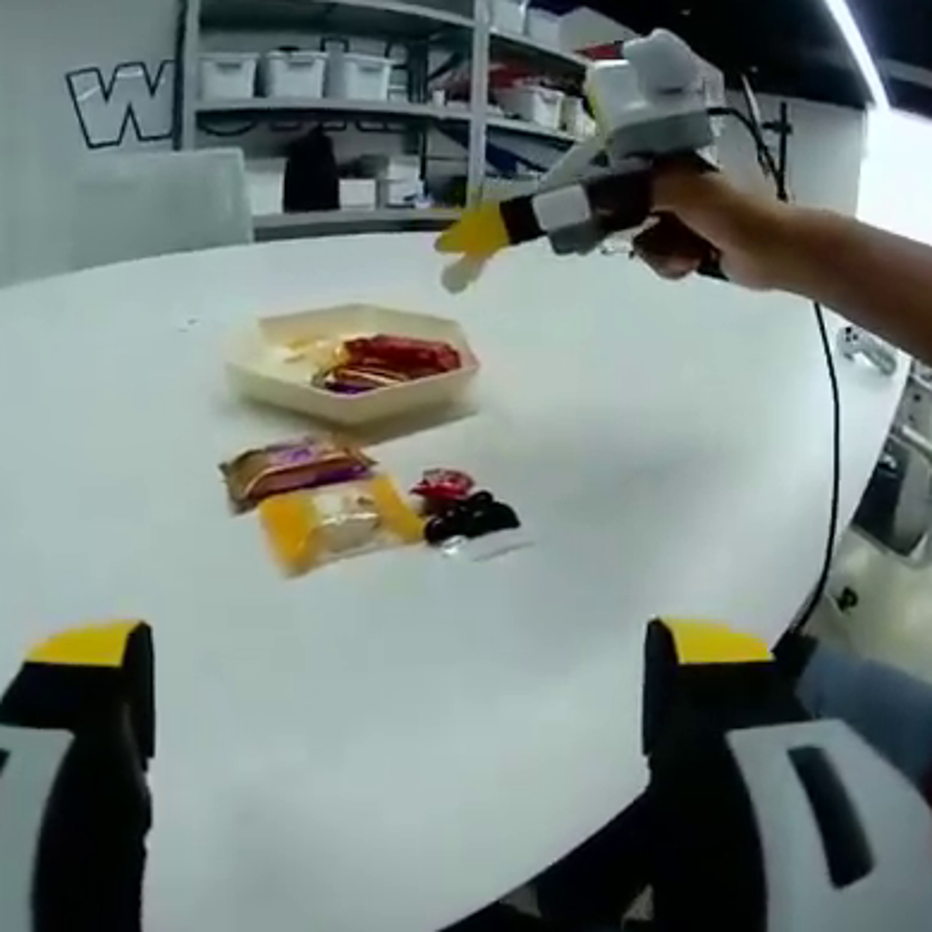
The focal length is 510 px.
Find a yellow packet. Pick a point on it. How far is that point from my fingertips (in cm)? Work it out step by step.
Where the fingertips would meet: at (382, 598), depth ≈ 12.4 cm
Yellow packet: at (354, 517), depth ≈ 24.7 cm
Ahead = object depth − fingertip depth = 24.7 − 12.4 = 12.3 cm
Right of the fingertips ≈ -1.6 cm
Down from the fingertips ≈ 0.6 cm
Total distance = √(ahead² + right² + down²) = √(12.3² + (-1.6)² + 0.6²) = 12.4 cm
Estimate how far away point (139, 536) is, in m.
0.244
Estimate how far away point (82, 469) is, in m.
0.295
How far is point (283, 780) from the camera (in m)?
0.135
